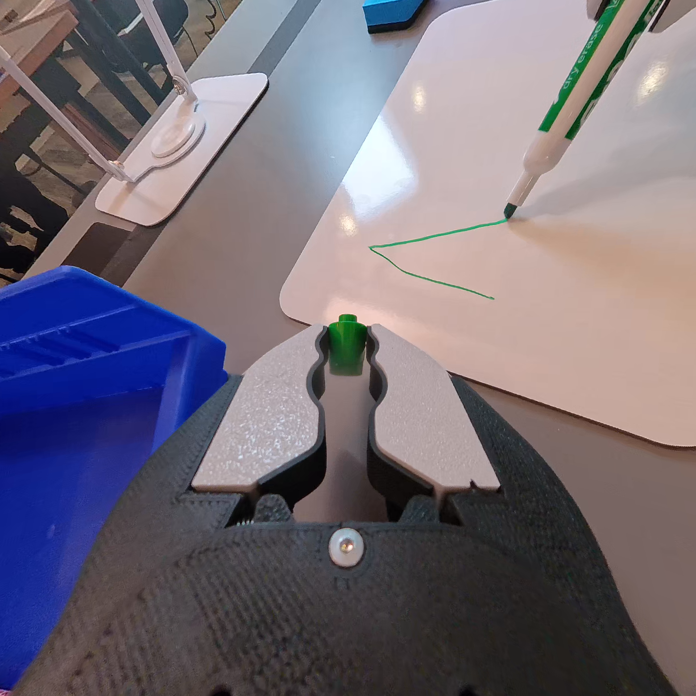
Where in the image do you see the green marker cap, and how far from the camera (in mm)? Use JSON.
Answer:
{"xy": [346, 348], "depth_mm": 130}

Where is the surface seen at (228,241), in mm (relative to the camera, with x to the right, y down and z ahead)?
(-104, -92, 255)

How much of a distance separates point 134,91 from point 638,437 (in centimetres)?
357.7

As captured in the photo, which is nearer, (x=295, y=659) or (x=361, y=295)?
(x=295, y=659)

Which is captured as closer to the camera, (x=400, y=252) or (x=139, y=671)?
(x=139, y=671)

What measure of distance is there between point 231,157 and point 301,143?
85 mm

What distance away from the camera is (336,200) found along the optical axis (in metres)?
0.23

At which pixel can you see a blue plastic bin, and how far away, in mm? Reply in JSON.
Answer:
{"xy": [83, 376], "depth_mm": 197}

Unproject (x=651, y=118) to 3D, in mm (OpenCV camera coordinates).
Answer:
(171, -129, 165)

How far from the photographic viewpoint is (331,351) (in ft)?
0.43

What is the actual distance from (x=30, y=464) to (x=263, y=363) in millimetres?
270

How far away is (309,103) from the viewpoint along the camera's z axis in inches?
11.51

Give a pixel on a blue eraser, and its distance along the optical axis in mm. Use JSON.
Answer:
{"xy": [392, 15], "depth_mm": 279}

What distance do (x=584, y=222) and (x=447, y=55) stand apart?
204mm

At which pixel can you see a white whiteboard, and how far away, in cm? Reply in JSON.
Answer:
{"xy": [527, 357], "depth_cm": 14.2}

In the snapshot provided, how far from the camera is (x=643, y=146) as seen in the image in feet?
0.53

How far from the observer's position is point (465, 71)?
231 mm

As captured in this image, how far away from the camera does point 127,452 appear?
0.663 ft

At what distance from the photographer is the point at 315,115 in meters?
0.28

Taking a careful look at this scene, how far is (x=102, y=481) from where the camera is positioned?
0.20 meters

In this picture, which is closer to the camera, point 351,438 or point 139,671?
point 139,671
